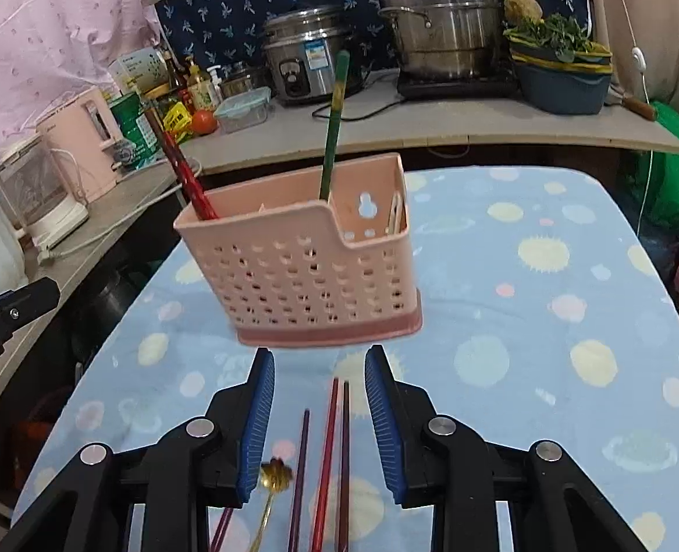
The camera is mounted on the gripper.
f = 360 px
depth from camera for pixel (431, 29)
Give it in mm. That's 606 millimetres.
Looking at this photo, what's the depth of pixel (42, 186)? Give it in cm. The depth is 64.7 centimetres.
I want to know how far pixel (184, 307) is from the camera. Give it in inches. Looks like 16.8 inches.
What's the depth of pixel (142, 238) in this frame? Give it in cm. 74.8 centimetres or so.
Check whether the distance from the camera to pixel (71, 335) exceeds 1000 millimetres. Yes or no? no
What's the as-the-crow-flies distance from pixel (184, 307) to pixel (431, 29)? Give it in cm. My estimate is 70.1 centimetres.
